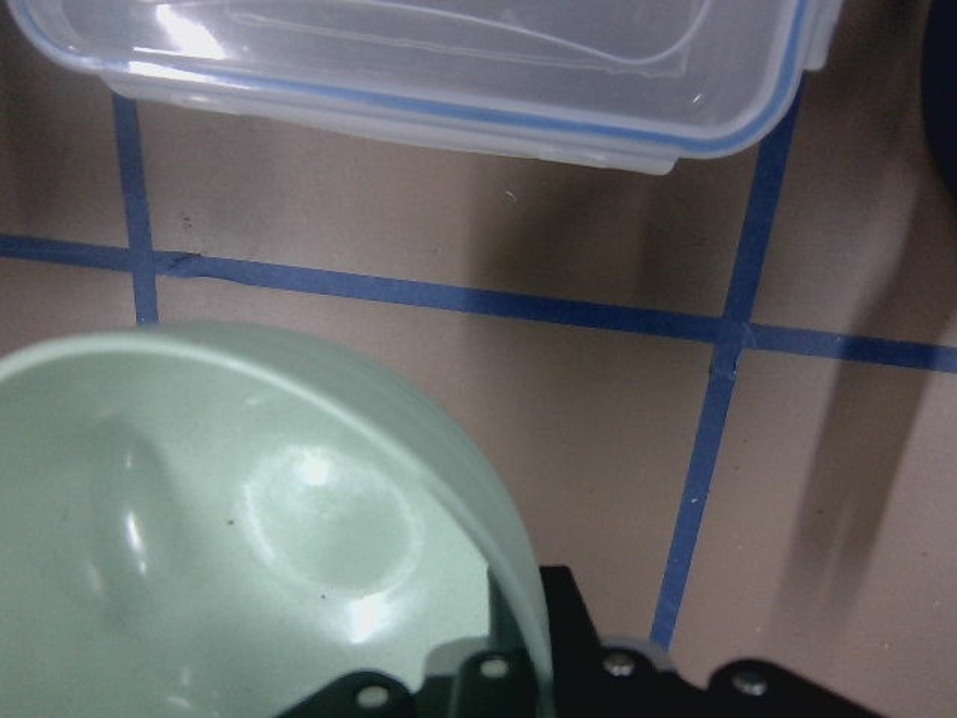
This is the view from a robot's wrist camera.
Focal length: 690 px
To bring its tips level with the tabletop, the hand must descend 13.0 centimetres.
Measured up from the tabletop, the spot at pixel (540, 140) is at 7.5 centimetres.
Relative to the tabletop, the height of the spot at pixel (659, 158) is 7.3 centimetres.
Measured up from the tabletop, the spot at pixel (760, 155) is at 0.0 centimetres.
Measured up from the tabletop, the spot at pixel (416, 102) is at 7.7 centimetres.
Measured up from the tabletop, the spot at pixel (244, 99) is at 7.7 centimetres.
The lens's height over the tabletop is 26.0 centimetres.
